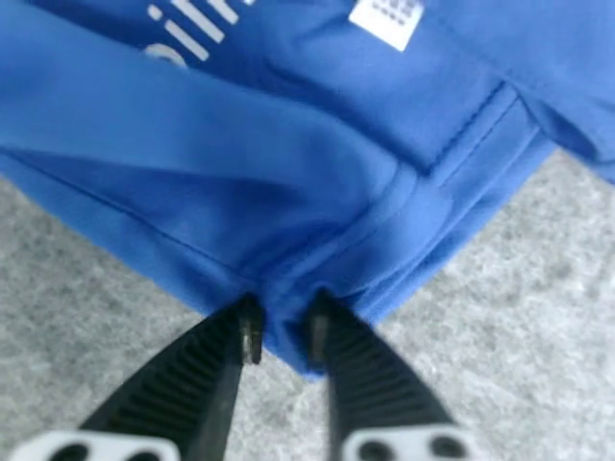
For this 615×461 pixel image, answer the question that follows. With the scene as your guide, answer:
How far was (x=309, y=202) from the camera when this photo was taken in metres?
0.118

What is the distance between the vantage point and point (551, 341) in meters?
0.129

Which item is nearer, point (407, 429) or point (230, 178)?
point (407, 429)

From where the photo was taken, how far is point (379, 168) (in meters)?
0.116

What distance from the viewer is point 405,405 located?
0.279ft

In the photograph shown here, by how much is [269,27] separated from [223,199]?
4.9 cm

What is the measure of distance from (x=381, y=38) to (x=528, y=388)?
11.1 cm

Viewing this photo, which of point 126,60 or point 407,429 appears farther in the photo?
point 126,60

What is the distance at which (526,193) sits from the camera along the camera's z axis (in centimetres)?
12.6

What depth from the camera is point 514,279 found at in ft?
0.420

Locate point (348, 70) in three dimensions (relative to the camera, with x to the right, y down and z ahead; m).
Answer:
(0.009, -0.045, 0.121)

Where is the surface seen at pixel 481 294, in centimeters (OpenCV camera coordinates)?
(4.9, 1.9, 12.8)

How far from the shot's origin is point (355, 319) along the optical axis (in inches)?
4.35

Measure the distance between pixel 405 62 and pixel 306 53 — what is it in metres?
0.028

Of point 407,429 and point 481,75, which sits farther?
point 481,75

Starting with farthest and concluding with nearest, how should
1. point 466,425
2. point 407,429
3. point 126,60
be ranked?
point 466,425, point 126,60, point 407,429

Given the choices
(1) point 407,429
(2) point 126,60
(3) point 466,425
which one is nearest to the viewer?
(1) point 407,429

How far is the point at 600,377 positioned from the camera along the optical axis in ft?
0.428

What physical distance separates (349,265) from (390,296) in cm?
1.6

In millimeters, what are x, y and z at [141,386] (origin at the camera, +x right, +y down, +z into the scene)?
(-35, 31, 88)

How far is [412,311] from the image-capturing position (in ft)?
0.420

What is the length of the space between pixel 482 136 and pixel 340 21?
0.051 meters
